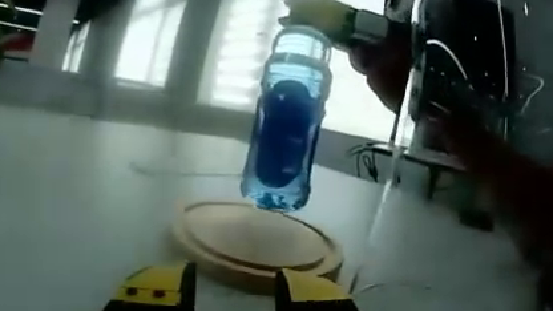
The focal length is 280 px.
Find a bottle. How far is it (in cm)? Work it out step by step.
Pixel: (298, 76)
Edges: (256, 111), (321, 124)
Size in the image = √((321 - 256)² + (124 - 111)²) = 66 px
Actual size ≈ 6.2 cm
Distance = focal length · actual size / size in the image = 280 · 6.2 / 66 = 26.3 cm
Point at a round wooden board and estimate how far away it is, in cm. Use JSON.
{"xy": [238, 242], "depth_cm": 23.0}
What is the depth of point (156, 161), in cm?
53.3
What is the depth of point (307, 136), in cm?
25.3
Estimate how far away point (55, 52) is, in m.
3.987
